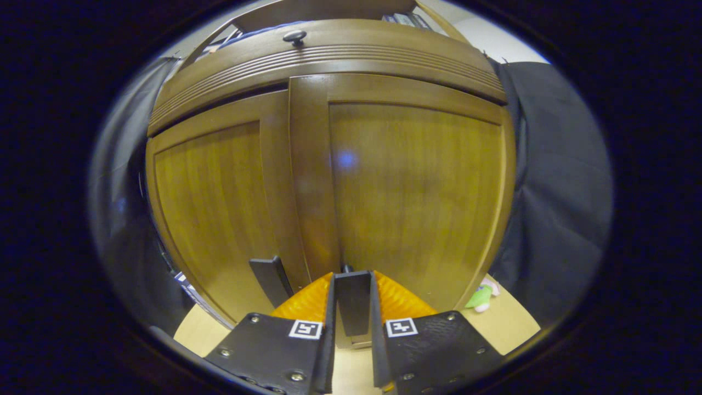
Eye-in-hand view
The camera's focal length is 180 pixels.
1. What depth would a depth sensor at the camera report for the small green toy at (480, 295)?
Around 12.8 in.
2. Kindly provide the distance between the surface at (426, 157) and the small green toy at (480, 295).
That's roughly 19.2 in.
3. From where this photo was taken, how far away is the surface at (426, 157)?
5.3 in, roughly.
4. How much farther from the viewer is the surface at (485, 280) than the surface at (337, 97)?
Around 10.2 in deeper.
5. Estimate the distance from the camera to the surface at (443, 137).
Its depth is about 5.1 in.
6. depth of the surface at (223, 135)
That's 4.6 in.
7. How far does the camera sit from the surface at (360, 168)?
Roughly 5.3 in.
